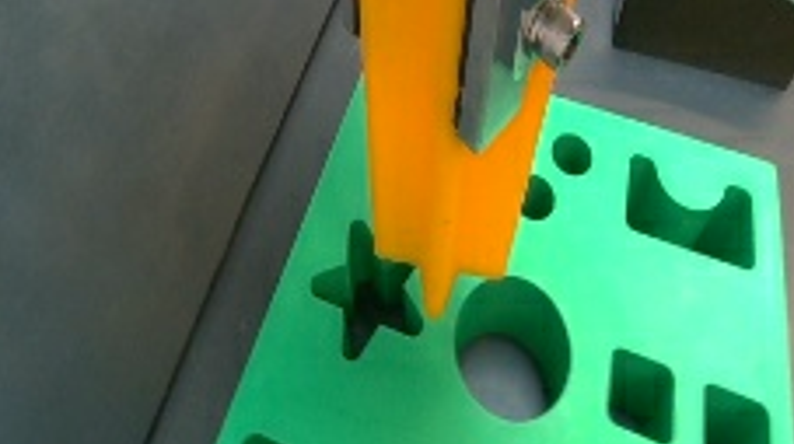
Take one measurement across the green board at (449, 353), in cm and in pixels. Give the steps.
Real size: about 24.1 cm
Endpoints: (253, 353), (788, 353)
Size in pixels = 788 - 253 = 535 px
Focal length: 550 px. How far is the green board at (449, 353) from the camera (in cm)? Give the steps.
Depth = focal length * real size / size in pixels = 550 * 24.1 / 535 = 24.8 cm
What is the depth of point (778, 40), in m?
0.358
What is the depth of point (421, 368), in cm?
24.5
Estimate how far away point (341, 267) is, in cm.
27.1
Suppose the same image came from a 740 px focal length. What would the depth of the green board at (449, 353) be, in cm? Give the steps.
Depth = focal length * real size / size in pixels = 740 * 24.1 / 535 = 33.3 cm
